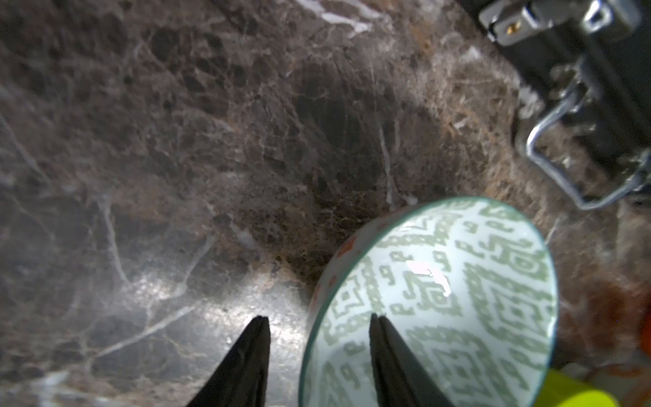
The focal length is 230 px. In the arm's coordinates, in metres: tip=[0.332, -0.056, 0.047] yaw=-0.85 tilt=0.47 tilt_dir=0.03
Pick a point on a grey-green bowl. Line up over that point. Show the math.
Grey-green bowl: at (458, 282)
Spot straight below the gripper: (302, 287)
Offset right in the image ≈ 0.083 m
Offset up in the image ≈ 0.003 m
Image right, in the arm's axes = (cos(yaw), sin(yaw)) = (cos(-0.85), sin(-0.85)) = (0.660, -0.751)
Image up, in the arm's axes = (-sin(yaw), cos(yaw)) = (0.751, 0.660)
Move = offset right × image right + offset up × image up = 0.083 × (0.660, -0.751) + 0.003 × (0.751, 0.660) = (0.057, -0.060) m
Target = tip + move = (0.332, -0.056) + (0.057, -0.060) = (0.389, -0.116) m
Distance to move = √(0.057² + (-0.060)²) = 0.083 m
Lined up before the move (within 0.02 m)? 0.083 ≥ 0.02, so no
